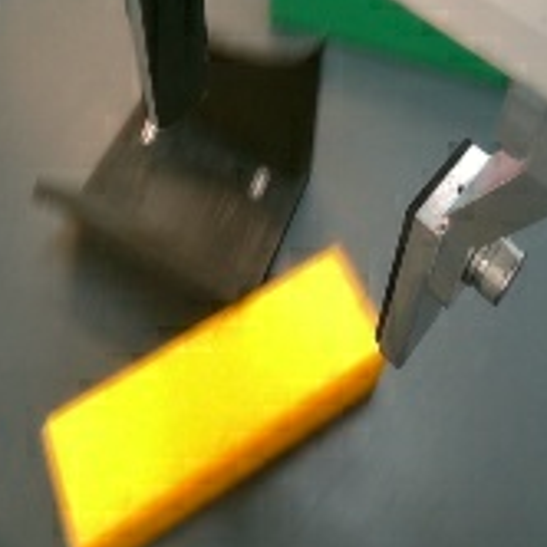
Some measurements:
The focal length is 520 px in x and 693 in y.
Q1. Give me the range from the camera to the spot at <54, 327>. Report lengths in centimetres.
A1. 27.4 cm

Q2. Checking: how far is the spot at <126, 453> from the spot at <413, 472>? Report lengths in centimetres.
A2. 13.4 cm

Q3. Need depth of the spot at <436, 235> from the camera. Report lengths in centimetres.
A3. 10.9 cm

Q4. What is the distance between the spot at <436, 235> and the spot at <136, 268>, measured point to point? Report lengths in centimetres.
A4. 21.4 cm

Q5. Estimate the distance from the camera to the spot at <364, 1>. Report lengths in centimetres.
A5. 35.4 cm

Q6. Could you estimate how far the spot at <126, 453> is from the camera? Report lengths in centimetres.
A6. 21.3 cm

